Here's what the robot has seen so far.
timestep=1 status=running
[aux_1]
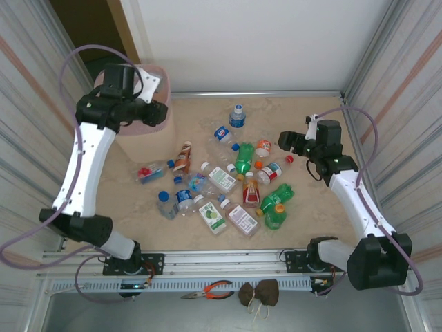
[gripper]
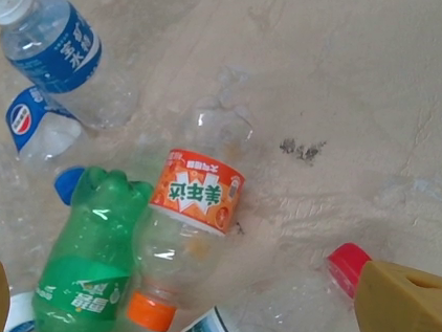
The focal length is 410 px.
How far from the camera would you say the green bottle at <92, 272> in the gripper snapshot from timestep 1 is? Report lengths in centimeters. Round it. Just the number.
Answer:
28
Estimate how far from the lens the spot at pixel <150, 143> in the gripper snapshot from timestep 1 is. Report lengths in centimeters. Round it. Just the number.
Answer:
36
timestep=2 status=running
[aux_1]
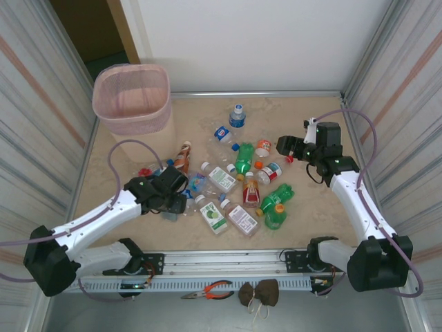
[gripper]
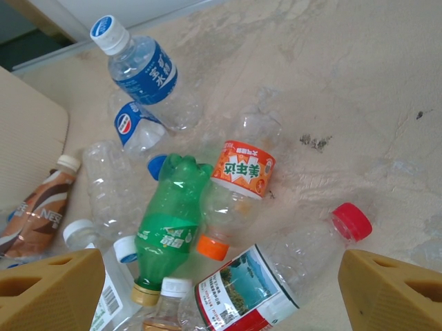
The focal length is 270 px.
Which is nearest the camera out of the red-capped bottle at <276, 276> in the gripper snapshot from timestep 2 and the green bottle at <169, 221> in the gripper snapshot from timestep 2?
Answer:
red-capped bottle
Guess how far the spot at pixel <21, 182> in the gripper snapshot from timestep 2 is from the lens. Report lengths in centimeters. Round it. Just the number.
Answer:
41
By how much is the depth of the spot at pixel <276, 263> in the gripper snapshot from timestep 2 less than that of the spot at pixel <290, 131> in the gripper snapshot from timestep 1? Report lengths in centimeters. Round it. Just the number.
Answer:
11
